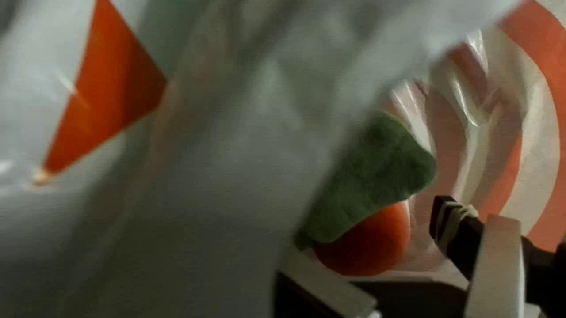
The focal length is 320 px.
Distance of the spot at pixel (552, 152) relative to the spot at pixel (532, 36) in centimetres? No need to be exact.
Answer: The Euclidean distance from the spot at pixel (532, 36) to the spot at pixel (552, 152) measures 8 cm.
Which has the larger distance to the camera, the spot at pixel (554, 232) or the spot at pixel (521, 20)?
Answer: Between the spot at pixel (554, 232) and the spot at pixel (521, 20), the more distant from the lens is the spot at pixel (554, 232).
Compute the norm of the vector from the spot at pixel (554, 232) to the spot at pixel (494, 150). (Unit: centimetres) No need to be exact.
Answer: A string stretched from the spot at pixel (554, 232) to the spot at pixel (494, 150) would measure 8 cm.
